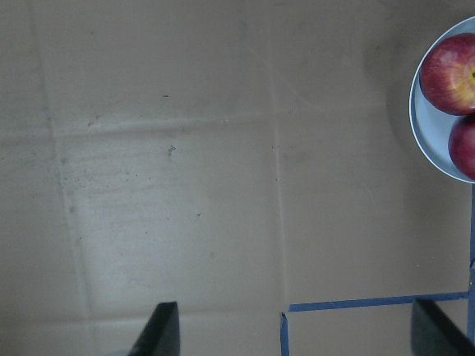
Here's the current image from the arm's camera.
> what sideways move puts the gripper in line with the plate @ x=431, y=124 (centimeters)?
Right: 17.0 centimeters.
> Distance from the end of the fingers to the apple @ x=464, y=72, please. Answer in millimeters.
300 millimeters.
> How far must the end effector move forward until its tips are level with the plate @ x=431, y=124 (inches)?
10.7 inches.
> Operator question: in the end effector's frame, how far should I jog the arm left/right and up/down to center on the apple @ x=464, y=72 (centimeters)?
Right: 17.2 centimeters / up: 13.0 centimeters.
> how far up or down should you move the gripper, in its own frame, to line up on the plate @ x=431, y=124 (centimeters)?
Up: 8.4 centimeters.
